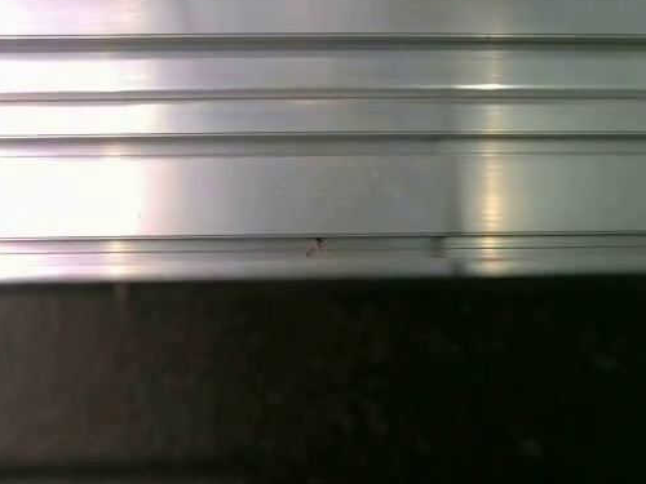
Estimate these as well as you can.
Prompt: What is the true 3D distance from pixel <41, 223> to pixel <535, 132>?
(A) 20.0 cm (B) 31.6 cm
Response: (A) 20.0 cm

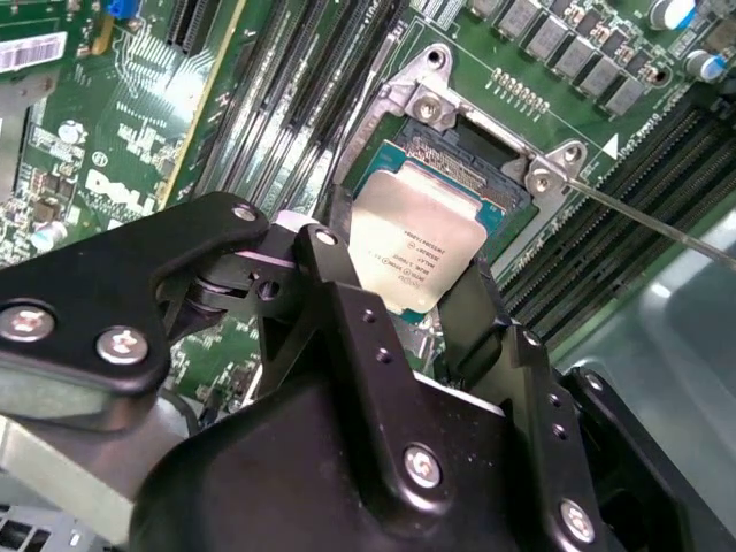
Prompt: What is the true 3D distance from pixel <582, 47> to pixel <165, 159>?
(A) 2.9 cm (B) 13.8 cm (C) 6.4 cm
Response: (B) 13.8 cm

